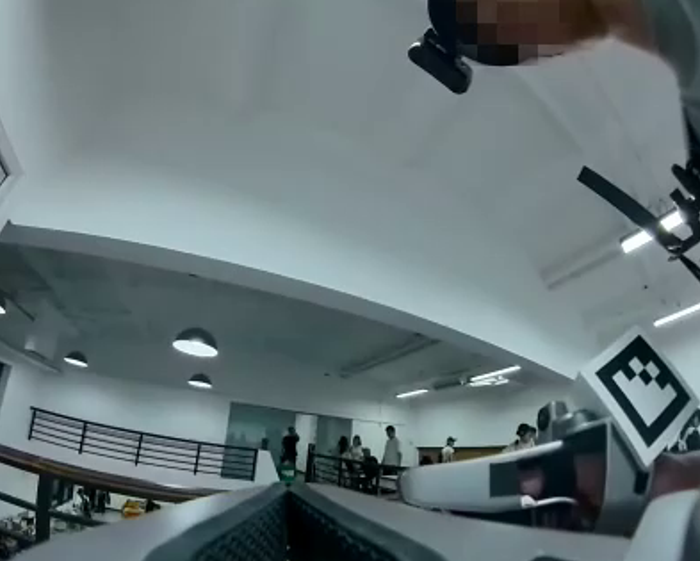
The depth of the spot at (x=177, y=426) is 4.721 m.
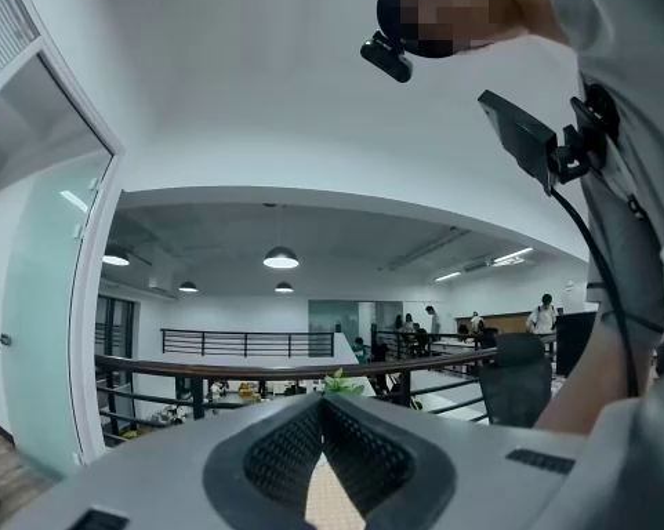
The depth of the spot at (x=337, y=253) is 6.194 m.
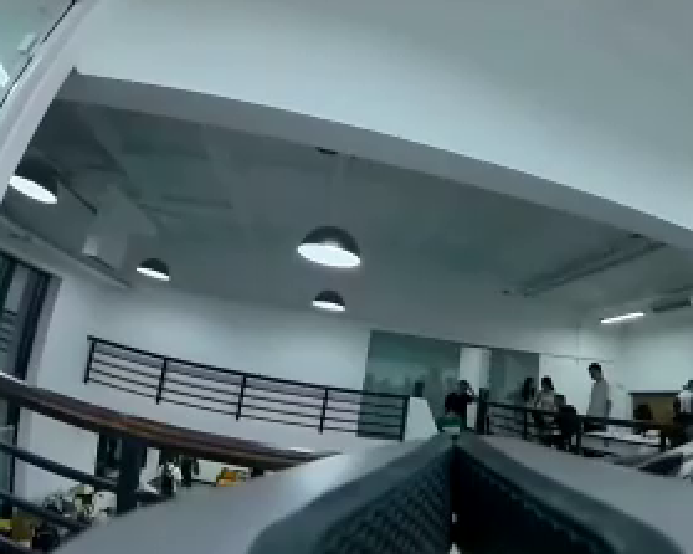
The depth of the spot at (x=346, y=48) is 1.503 m.
